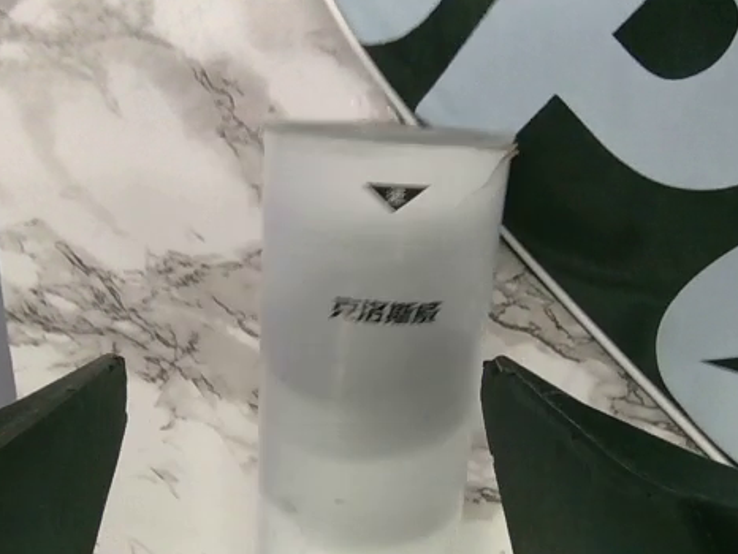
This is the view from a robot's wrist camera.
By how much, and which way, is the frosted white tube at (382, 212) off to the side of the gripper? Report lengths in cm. 1.8cm to the right
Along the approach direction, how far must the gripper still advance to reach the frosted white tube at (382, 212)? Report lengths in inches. 1.0in
